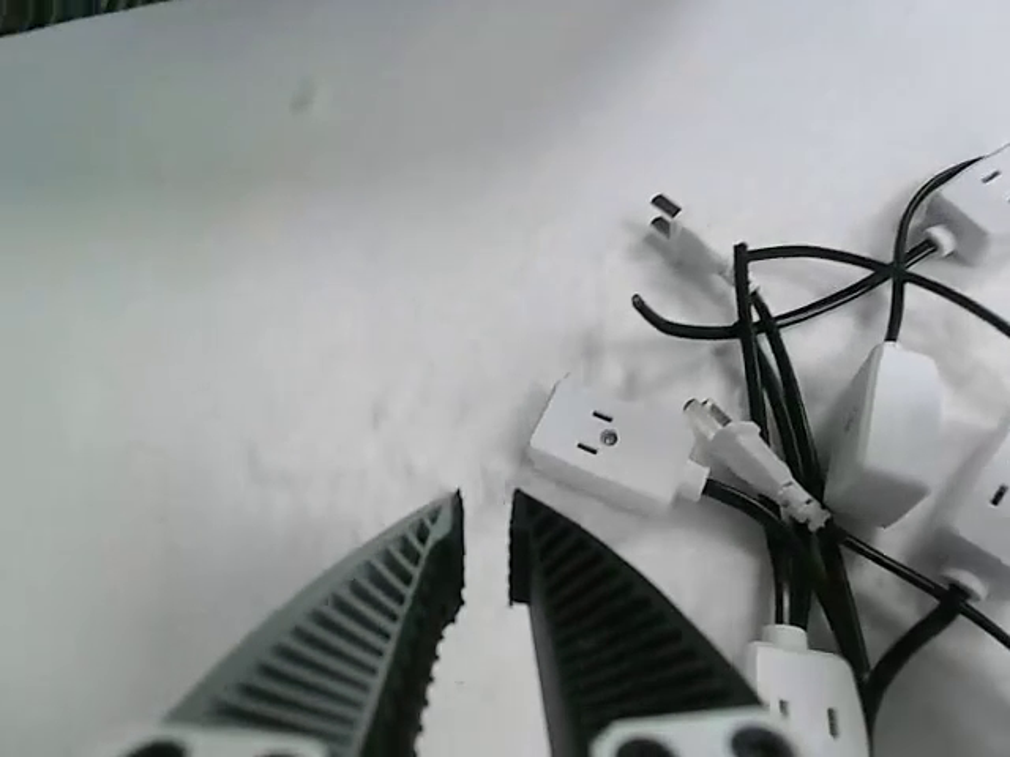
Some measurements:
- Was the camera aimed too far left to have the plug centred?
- yes
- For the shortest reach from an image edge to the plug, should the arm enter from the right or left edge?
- right
